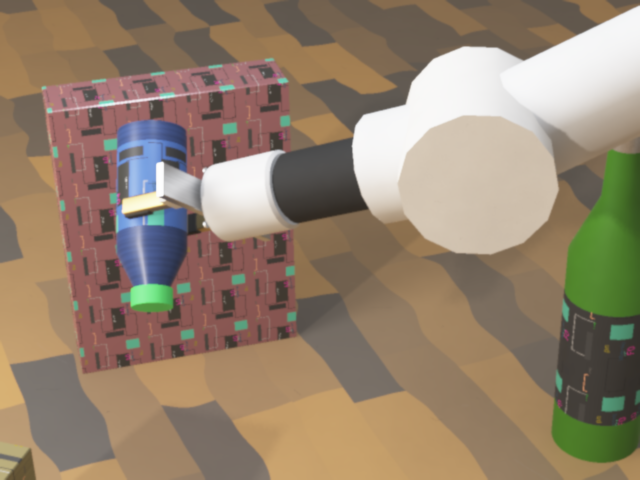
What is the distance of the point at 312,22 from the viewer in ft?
6.65

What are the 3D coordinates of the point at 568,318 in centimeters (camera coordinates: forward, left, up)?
(107.9, -20.4, -6.4)

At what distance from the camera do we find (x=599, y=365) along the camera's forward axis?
1.07 metres

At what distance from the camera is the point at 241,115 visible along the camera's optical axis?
1159mm

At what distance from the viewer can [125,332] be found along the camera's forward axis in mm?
1236

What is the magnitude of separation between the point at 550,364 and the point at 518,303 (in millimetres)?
107

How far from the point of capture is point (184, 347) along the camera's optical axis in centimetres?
126.3

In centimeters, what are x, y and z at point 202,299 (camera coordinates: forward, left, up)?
(124.2, 11.1, -5.6)

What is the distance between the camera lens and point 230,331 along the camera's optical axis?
1.27m

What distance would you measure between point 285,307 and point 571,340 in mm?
307

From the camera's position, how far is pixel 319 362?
1257 mm

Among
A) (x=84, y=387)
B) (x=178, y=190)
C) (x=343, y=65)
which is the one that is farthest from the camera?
(x=343, y=65)

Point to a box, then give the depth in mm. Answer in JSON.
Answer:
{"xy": [214, 270], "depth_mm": 1230}

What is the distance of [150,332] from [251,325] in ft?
0.32

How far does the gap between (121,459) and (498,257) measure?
19.28 inches

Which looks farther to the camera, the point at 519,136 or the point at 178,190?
the point at 178,190

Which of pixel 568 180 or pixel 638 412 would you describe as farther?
pixel 568 180

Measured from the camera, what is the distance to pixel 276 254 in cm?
124.0
